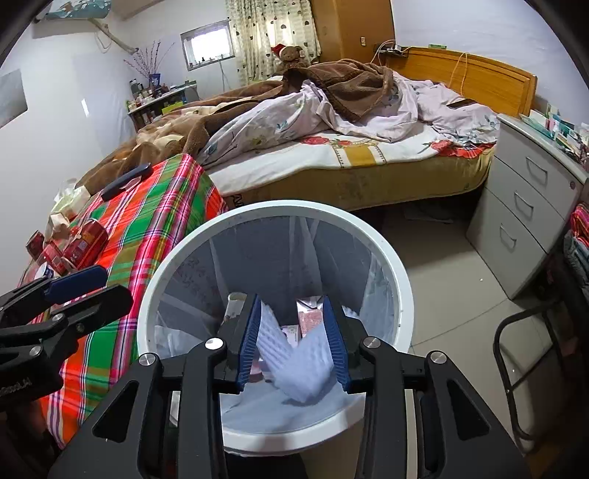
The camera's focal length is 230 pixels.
estimated 3D distance, pixel column 401, row 233 to pixel column 293, row 51 (cm):
224.7
pixel column 401, row 233 observed depth (cm):
85.5
pixel column 366, row 238 camera distance (cm):
20.2
camera distance pixel column 293, row 51 minus pixel column 252, row 220 (cm):
150.9
pixel column 300, row 163/pixel column 195, row 206 closer to camera:
pixel column 195, row 206
